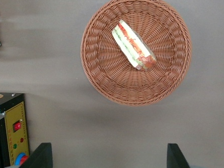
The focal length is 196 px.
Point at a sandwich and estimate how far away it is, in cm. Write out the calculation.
Position in the image: (134, 45)
Edge pixels: (124, 53), (141, 39)
Apparent size = sqrt((141 - 124)^2 + (53 - 39)^2) = 22 px
Physical size: about 5.3 cm
Depth = focal length * physical size / apparent size = 196 * 5.3 / 22 = 47.2 cm
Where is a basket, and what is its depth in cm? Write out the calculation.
Position in the image: (99, 71)
Edge pixels: (96, 89), (175, 10)
Apparent size = sqrt((175 - 96)^2 + (89 - 10)^2) = 112 px
Physical size: about 29.5 cm
Depth = focal length * physical size / apparent size = 196 * 29.5 / 112 = 51.6 cm
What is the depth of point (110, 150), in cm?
64.9
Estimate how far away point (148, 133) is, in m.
0.63
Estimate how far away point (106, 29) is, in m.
0.55
